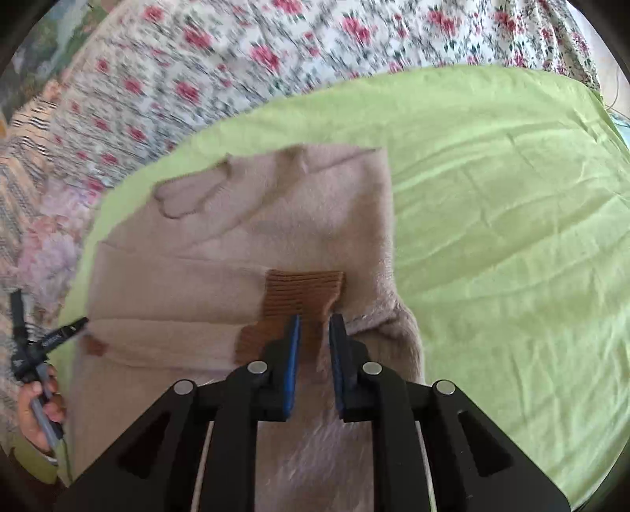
| range delta the spot at <212, 113> minus the spot at <365, 382> | 0.244 metres. |
| the spot at <425, 411> range from camera | 0.063 metres. |
| Euclidean the spot at <239, 128>–the spot at <202, 225> | 0.159 metres. |
| distance the spot at <425, 411> to the spot at <365, 382> | 0.024 metres. |
| the spot at <383, 231> vs the spot at <449, 140> nearer | The spot at <383, 231>. |
